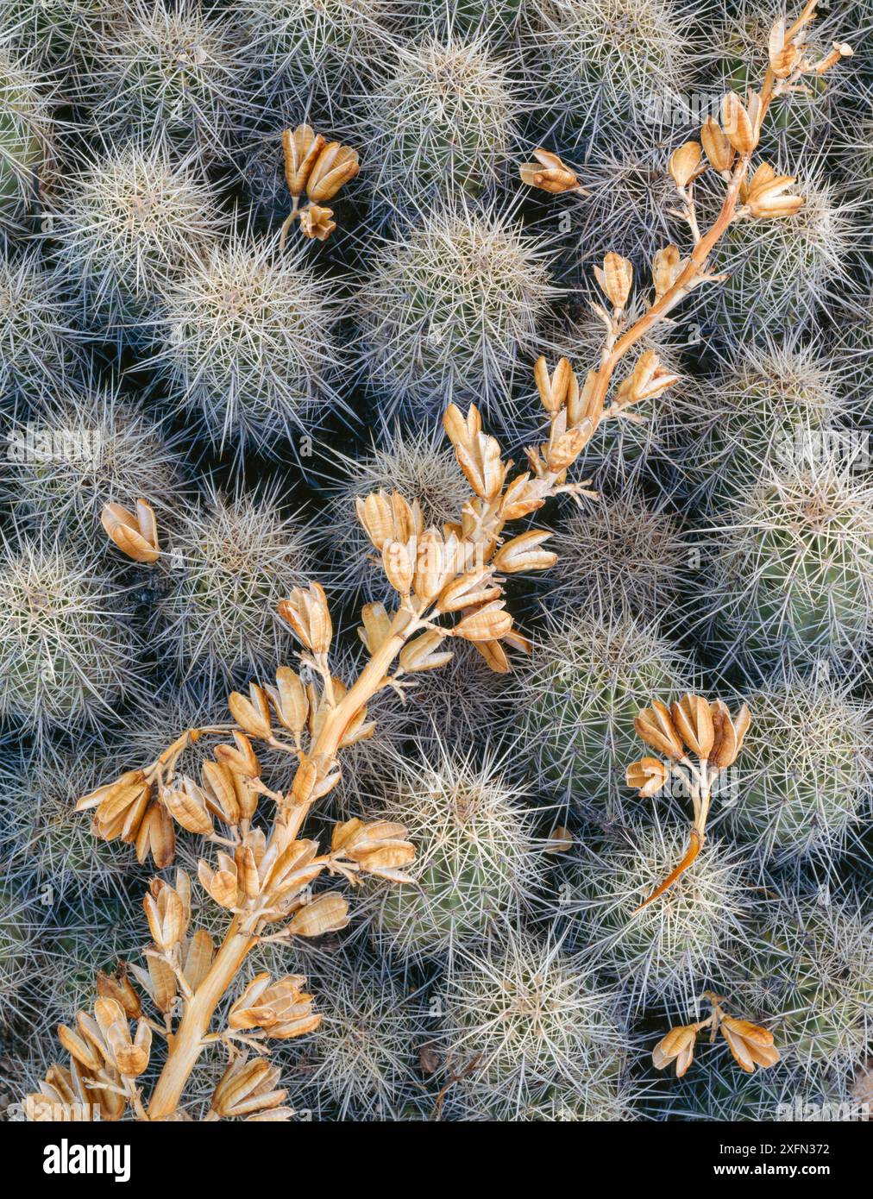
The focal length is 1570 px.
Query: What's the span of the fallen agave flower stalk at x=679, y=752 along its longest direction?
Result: around 6.7 cm
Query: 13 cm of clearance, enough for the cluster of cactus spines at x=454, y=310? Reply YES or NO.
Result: YES
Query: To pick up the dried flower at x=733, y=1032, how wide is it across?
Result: It's about 3.8 cm across.
